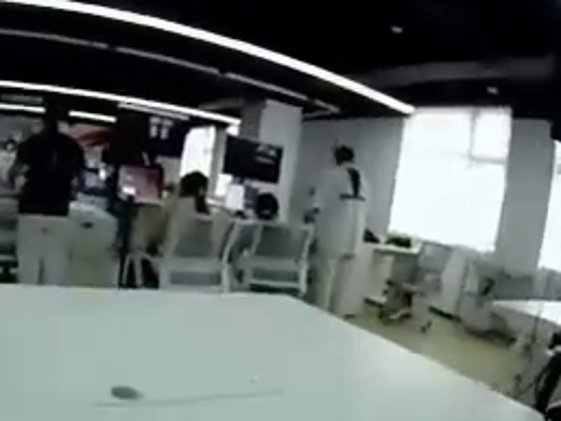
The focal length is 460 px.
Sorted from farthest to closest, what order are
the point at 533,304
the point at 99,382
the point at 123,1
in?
1. the point at 123,1
2. the point at 533,304
3. the point at 99,382

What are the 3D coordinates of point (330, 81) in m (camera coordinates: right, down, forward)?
(0.638, -1.574, 5.491)

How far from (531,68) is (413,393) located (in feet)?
13.580

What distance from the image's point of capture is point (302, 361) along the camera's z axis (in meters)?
0.832

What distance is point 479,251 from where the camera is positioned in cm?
507.3

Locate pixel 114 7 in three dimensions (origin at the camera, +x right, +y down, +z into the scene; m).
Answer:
(-1.443, -1.943, 3.820)

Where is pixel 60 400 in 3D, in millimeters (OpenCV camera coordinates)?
(-275, 236, 499)

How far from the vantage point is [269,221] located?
11.040ft

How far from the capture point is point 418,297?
15.870ft

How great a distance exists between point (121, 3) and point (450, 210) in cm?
432.7

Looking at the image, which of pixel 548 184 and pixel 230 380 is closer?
pixel 230 380

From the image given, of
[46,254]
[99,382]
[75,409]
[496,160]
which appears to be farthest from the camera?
[496,160]

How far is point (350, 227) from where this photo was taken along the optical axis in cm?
381.7

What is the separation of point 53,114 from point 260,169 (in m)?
1.913

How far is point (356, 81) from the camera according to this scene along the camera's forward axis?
5.444 meters

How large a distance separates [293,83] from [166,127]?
3147 millimetres

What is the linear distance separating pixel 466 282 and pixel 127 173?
3.705 m

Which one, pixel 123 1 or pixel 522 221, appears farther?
pixel 522 221

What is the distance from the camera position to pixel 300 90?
649.8cm

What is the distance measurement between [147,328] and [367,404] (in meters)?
0.454

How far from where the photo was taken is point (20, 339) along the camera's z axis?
65.8cm

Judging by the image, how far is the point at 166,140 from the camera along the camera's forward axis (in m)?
3.636

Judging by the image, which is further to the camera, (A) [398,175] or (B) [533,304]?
(A) [398,175]
